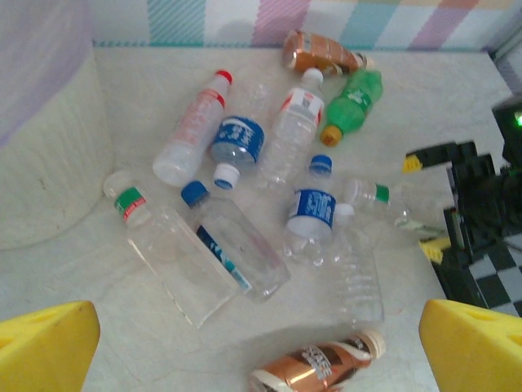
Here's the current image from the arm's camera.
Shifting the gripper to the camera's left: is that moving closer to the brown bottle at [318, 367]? no
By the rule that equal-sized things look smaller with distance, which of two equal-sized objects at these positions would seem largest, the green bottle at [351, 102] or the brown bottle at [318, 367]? the brown bottle
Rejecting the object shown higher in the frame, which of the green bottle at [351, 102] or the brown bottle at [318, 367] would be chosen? the brown bottle
